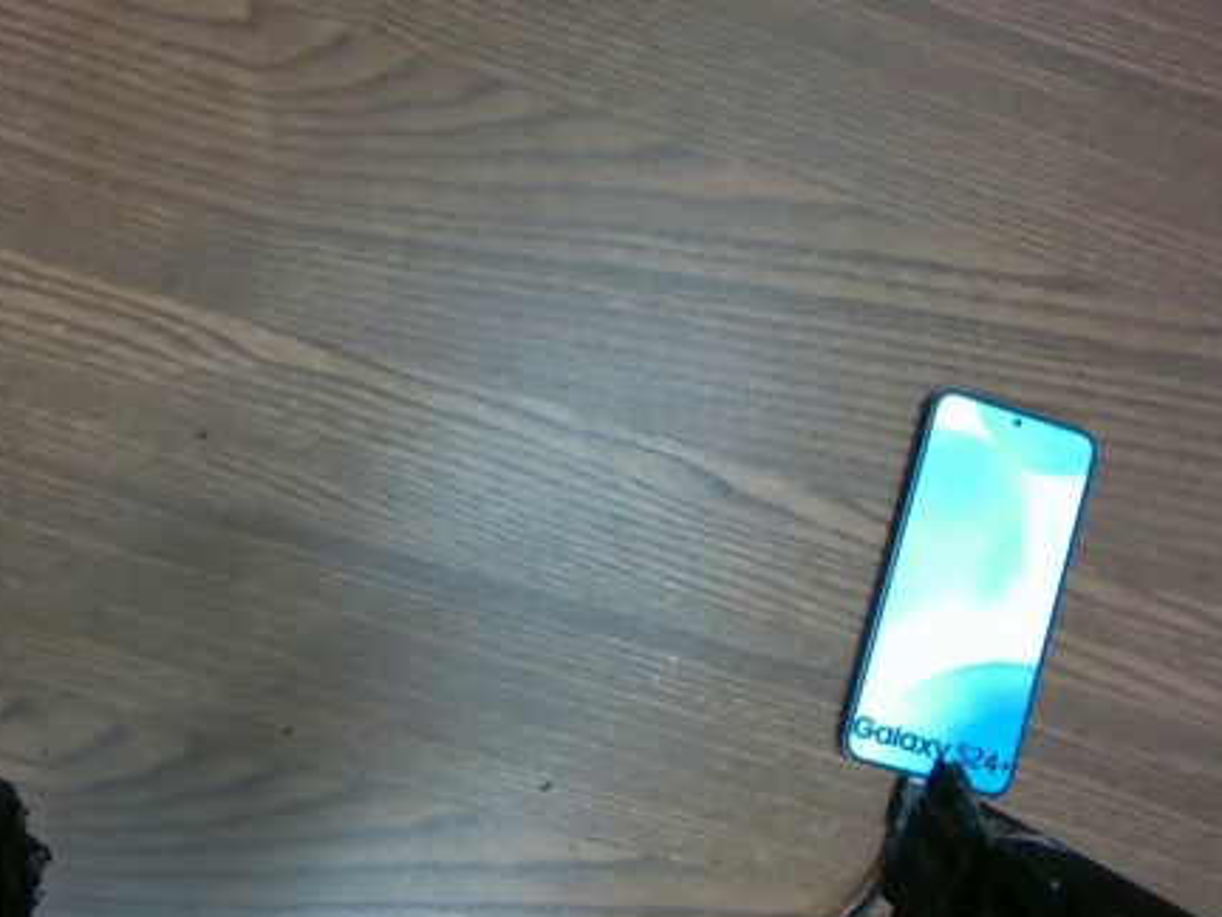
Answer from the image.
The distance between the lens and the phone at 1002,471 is 38.0 centimeters.
